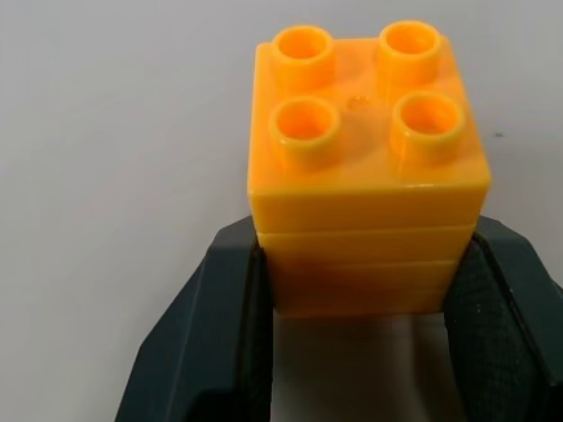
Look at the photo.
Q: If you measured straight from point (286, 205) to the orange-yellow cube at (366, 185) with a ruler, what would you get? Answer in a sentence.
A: A string stretched from point (286, 205) to the orange-yellow cube at (366, 185) would measure 0.011 metres.
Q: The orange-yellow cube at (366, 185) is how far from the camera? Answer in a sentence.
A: The orange-yellow cube at (366, 185) is at a depth of 0.067 metres.
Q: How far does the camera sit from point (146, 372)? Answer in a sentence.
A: Point (146, 372) appears at a camera distance of 0.062 metres.
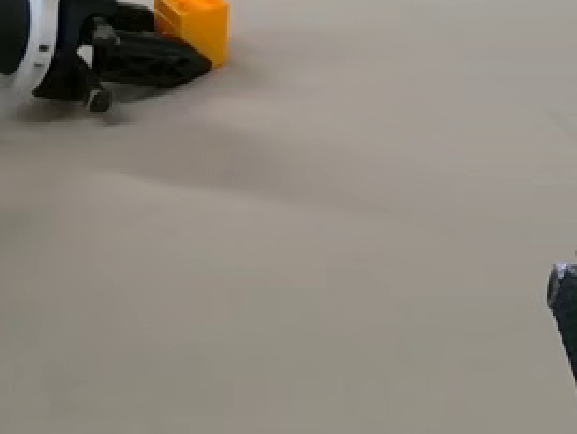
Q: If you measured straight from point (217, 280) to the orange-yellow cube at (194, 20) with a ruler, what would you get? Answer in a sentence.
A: A string stretched from point (217, 280) to the orange-yellow cube at (194, 20) would measure 0.189 metres.
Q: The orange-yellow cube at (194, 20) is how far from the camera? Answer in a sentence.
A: The orange-yellow cube at (194, 20) is at a depth of 0.457 metres.
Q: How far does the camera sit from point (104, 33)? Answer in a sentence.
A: Point (104, 33) appears at a camera distance of 0.415 metres.
